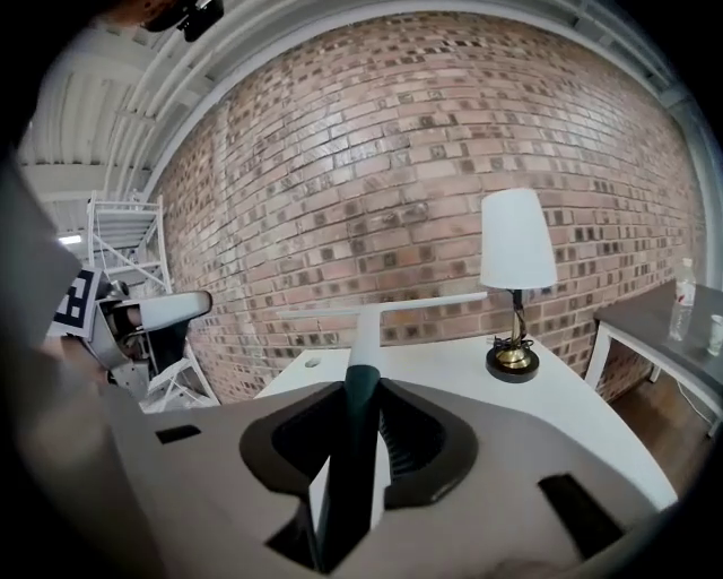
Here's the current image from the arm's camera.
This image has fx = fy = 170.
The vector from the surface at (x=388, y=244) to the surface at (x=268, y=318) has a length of fifty-eight centimetres.
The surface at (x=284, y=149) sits fifty-one centimetres from the camera.
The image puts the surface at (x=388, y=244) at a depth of fifty centimetres.
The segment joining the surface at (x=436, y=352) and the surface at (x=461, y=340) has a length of ten centimetres.
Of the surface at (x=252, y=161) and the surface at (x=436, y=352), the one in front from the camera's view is the surface at (x=436, y=352).
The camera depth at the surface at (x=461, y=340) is forty-nine centimetres.
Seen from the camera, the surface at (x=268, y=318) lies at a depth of sixty-eight centimetres.
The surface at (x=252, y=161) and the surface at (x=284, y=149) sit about eighteen centimetres from each other.
